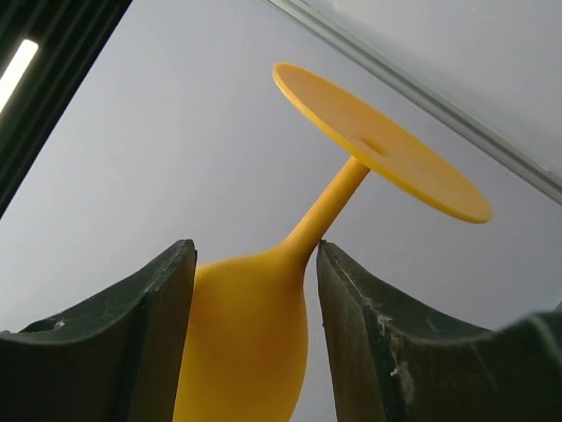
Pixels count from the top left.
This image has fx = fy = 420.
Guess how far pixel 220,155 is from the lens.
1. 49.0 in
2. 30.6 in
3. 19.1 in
2

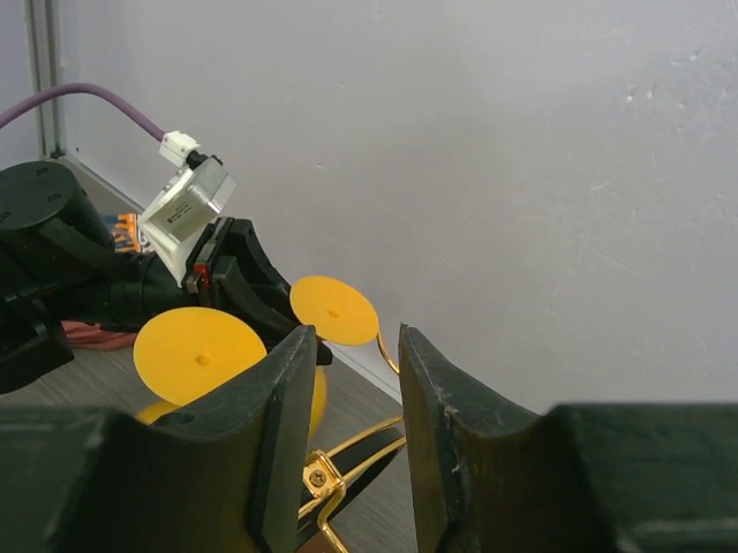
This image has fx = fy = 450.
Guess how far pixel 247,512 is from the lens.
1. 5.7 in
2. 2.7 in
2

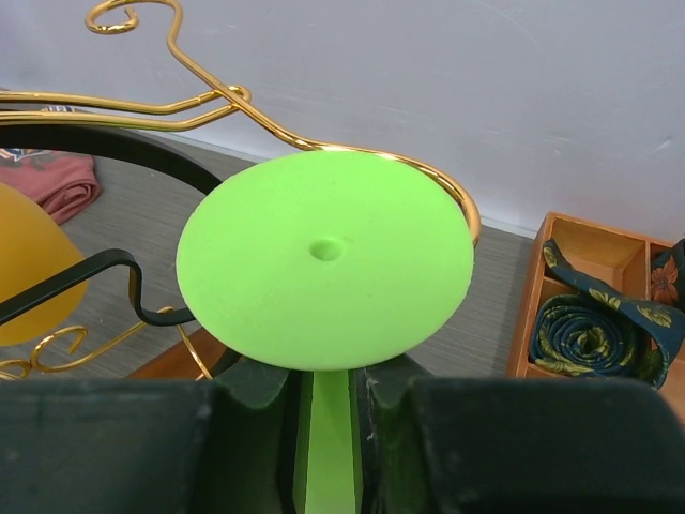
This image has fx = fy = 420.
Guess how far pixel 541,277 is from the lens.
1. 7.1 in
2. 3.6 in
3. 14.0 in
3

